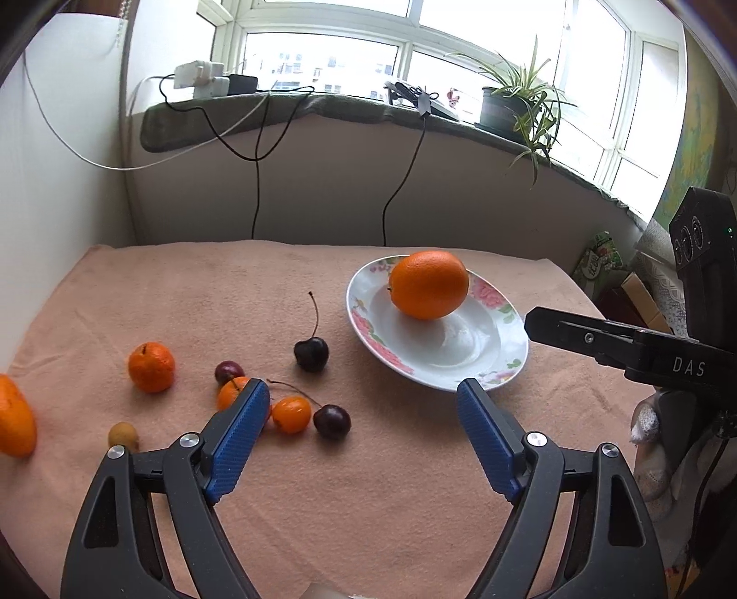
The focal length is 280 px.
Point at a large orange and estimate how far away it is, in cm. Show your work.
Pixel: (429, 284)
Edges: (388, 285), (469, 285)
Apparent size = 469 - 388 = 81 px
Actual size: about 7.9 cm
Distance = focal length * actual size / apparent size = 280 * 7.9 / 81 = 27.3 cm
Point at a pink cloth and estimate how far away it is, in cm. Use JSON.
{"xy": [369, 507], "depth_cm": 14.2}
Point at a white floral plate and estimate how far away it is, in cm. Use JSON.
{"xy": [479, 364], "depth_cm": 23.3}
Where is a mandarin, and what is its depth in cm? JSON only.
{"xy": [151, 367], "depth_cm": 16.0}
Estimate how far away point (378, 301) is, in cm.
27.3
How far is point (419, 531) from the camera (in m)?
0.131
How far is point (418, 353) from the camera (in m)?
0.244
